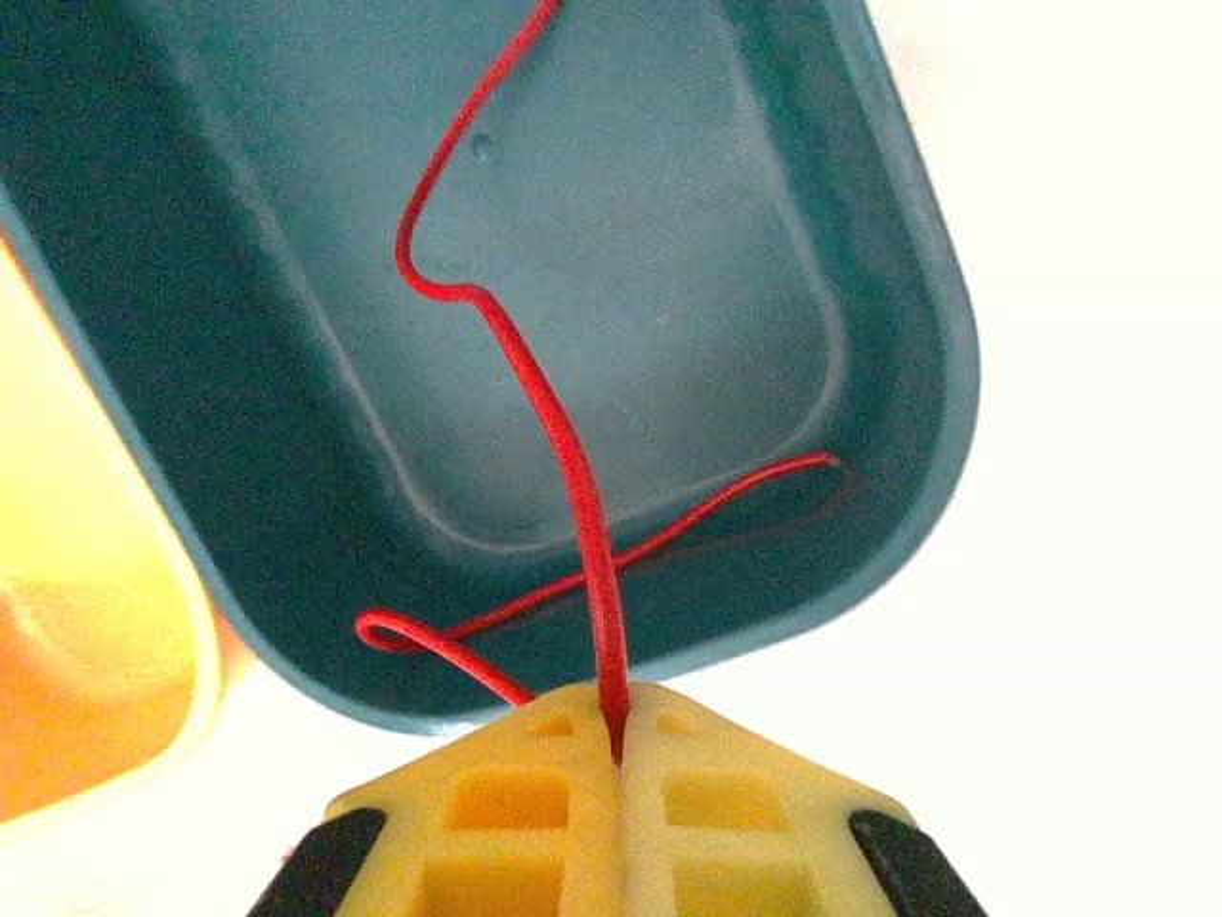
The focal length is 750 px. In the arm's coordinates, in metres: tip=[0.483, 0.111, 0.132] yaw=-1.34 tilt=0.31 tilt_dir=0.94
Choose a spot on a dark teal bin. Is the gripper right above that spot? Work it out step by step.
Dark teal bin: pixel (690, 195)
Spot straight below the gripper: (702, 491)
Offset right in the picture ~ -0.005 m
Offset up in the picture ~ 0.074 m
Picture right, in the arm's axes = (cos(yaw), sin(yaw)) = (cos(-1.34), sin(-1.34)) = (0.229, -0.973)
Picture up, in the arm's axes = (-sin(yaw), cos(yaw)) = (0.973, 0.229)
Move = offset right * picture right + offset up * picture up = -0.005 * (0.229, -0.973) + 0.074 * (0.973, 0.229) = (0.071, 0.022) m
Target = tip + move = (0.483, 0.111) + (0.071, 0.022) = (0.554, 0.133) m
Length of the move = sqrt(0.071**2 + 0.022**2) = 0.074 m
Lined up (within 0.02 m)? 0.074 >= 0.02, so no
